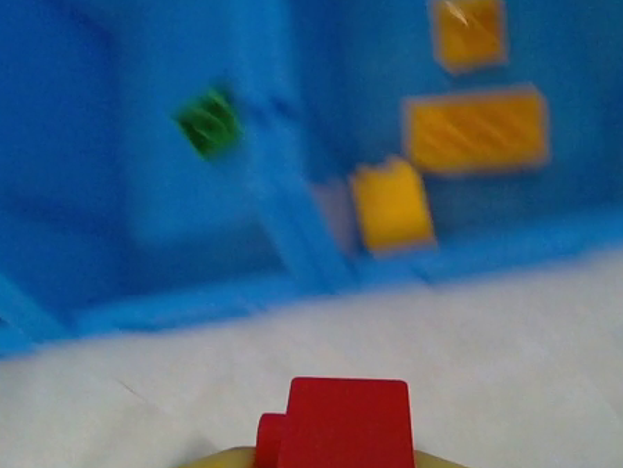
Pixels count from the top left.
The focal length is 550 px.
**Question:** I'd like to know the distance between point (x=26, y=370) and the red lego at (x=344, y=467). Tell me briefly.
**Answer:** Roughly 0.348 m.

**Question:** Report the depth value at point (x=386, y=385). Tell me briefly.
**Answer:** Point (x=386, y=385) sits about 0.082 m away.

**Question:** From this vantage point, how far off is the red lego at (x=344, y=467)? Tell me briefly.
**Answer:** I'd estimate 0.070 m.

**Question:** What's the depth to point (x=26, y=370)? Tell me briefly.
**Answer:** I'd estimate 0.354 m.

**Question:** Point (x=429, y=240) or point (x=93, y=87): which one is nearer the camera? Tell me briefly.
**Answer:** Point (x=429, y=240) is nearer the lens.

